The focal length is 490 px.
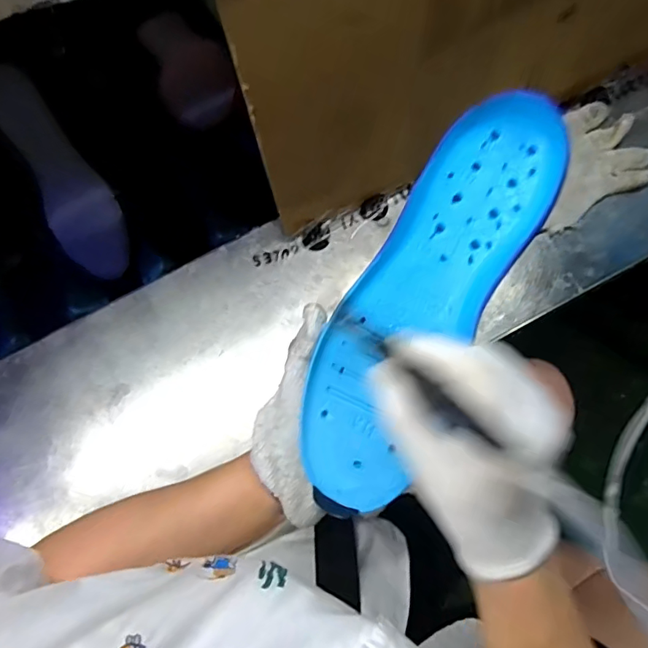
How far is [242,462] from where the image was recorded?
0.388m

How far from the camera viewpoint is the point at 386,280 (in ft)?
1.120

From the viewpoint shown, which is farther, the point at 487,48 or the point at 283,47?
the point at 487,48

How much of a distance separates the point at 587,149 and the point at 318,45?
1.174ft

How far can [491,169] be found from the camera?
32.9cm

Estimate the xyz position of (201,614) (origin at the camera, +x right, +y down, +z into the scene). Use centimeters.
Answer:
(-6.2, 14.7, 24.8)

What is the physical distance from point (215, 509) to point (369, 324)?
0.178 metres

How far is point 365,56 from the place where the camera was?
0.383m

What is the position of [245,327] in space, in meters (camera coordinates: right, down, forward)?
(-0.090, 0.005, 0.557)

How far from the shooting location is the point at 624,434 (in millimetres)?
392

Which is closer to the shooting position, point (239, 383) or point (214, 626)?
point (214, 626)

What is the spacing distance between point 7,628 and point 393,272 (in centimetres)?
27.7

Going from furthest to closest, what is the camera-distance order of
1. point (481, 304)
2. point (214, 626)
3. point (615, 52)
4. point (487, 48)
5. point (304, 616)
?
point (615, 52)
point (487, 48)
point (481, 304)
point (304, 616)
point (214, 626)

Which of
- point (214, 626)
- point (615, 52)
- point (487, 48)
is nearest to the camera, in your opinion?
point (214, 626)

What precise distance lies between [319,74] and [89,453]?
446 mm

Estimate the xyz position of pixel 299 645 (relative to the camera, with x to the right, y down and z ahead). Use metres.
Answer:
(-0.012, 0.164, 0.250)

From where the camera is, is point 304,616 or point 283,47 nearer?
point 304,616

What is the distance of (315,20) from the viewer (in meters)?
0.338

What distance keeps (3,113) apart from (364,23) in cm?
51.1

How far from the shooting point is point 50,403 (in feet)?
1.803

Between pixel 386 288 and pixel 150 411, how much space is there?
336 mm

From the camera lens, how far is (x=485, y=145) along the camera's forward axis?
329 mm

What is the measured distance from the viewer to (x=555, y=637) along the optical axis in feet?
0.875
